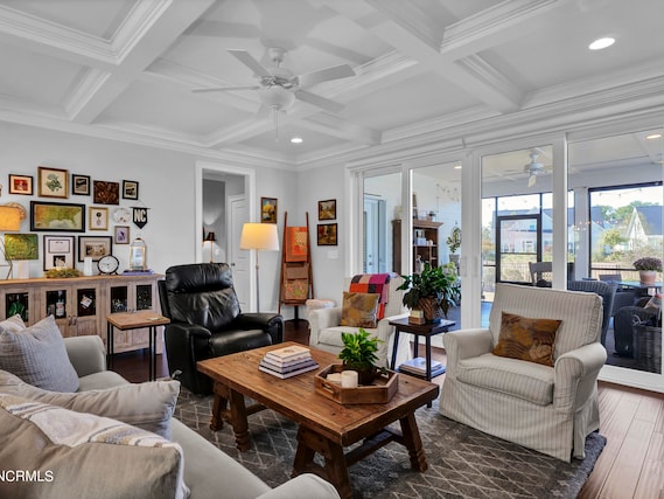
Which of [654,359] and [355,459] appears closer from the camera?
[355,459]

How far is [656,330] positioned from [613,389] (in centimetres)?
61

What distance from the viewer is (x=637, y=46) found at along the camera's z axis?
2820 millimetres

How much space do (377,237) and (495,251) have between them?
1.69 meters

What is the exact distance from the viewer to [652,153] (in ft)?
11.2

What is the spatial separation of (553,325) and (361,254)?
321 cm

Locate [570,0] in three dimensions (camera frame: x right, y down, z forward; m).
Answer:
(1.25, -1.30, 2.11)

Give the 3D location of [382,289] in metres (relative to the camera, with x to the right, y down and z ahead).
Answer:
(0.49, 0.39, 3.94)

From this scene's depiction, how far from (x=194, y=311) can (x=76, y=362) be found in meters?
1.27

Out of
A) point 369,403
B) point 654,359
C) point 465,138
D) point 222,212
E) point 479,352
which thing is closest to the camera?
point 369,403

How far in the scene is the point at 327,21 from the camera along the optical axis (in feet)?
8.03

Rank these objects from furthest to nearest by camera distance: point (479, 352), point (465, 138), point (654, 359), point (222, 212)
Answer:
point (222, 212) → point (465, 138) → point (654, 359) → point (479, 352)

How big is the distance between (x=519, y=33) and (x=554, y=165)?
1.76 metres

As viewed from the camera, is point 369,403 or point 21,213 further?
point 21,213

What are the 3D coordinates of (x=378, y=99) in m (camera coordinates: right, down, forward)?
(0.44, -1.43, 3.80)

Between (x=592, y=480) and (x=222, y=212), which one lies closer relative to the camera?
(x=592, y=480)

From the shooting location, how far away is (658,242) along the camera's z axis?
3370 millimetres

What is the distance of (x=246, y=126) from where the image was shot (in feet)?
14.4

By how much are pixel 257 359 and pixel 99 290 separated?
93.1 inches

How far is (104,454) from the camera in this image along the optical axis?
2.30ft

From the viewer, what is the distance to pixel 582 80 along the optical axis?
3358mm

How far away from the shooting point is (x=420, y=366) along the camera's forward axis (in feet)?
11.9

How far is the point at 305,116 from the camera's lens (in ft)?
13.0
